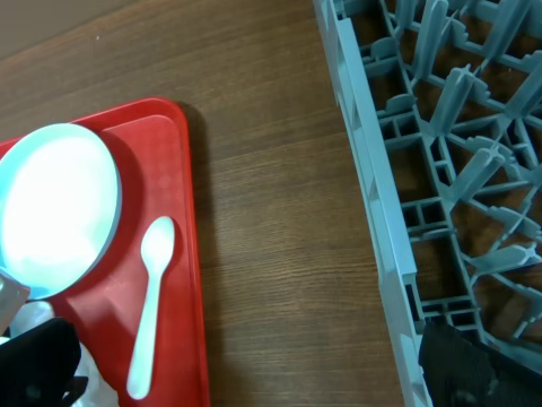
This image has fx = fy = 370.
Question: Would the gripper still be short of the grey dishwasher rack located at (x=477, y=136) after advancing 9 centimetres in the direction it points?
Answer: Yes

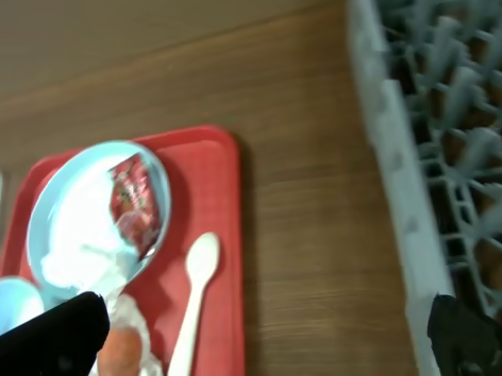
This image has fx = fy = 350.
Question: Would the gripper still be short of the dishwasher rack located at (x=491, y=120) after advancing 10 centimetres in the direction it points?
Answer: Yes

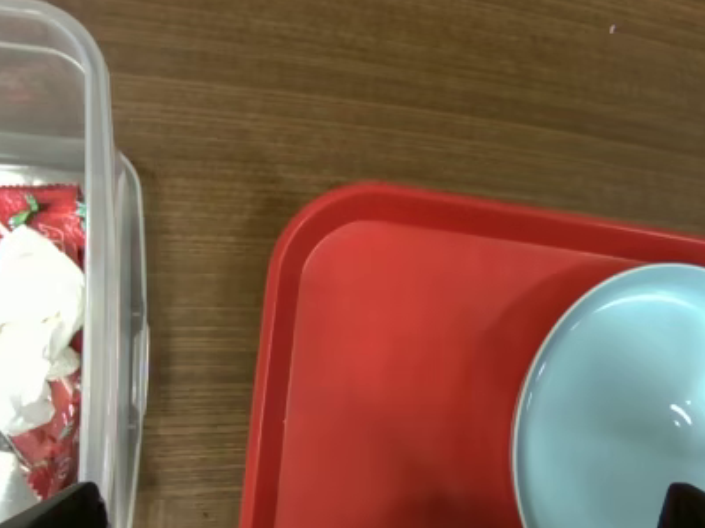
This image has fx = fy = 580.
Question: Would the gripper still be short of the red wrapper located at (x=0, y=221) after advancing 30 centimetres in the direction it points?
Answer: No

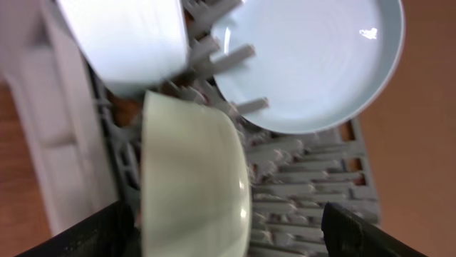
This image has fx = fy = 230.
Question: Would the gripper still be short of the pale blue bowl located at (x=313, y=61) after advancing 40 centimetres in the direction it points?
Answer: No

